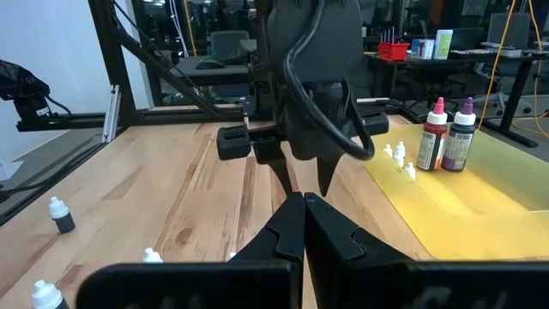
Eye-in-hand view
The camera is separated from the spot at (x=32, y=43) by 2.10 m.
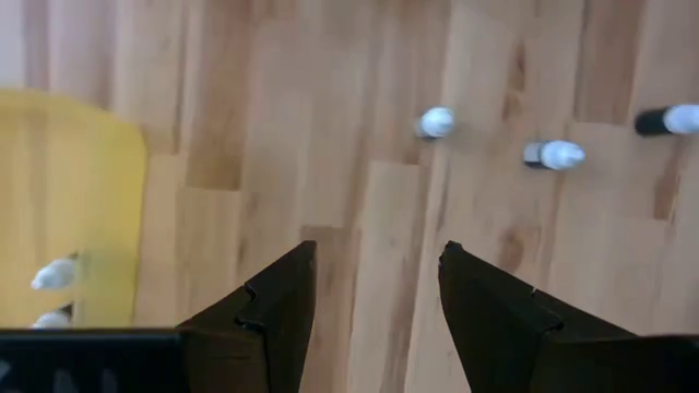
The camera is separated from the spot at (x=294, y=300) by 0.07 m.
